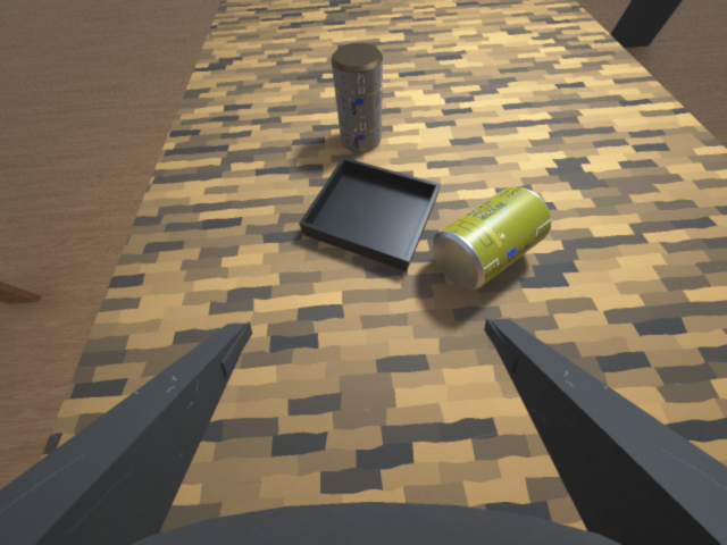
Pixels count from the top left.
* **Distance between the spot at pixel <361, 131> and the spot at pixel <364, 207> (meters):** 0.119
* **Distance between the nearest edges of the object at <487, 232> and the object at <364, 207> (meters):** 0.018
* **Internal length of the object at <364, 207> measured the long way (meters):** 0.137
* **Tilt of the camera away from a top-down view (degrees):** 28
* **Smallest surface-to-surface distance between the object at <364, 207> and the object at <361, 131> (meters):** 0.040
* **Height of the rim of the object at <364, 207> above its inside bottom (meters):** 0.020
